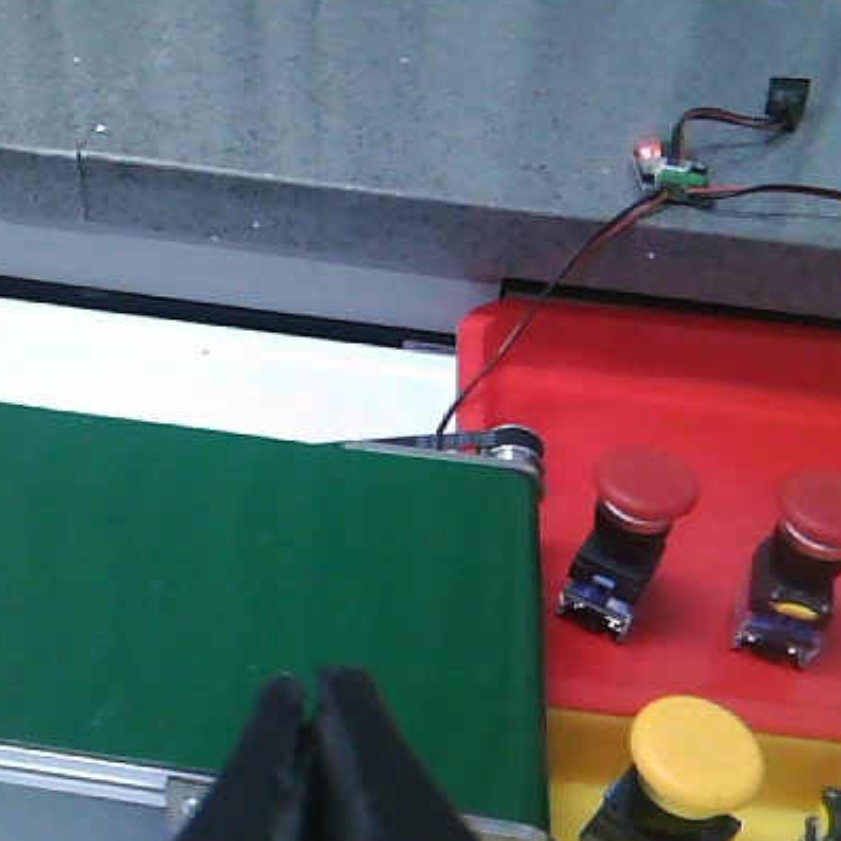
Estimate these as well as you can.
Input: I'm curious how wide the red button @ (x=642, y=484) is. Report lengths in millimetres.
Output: 36 mm
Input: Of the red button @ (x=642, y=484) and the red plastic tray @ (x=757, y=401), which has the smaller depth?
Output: The red button
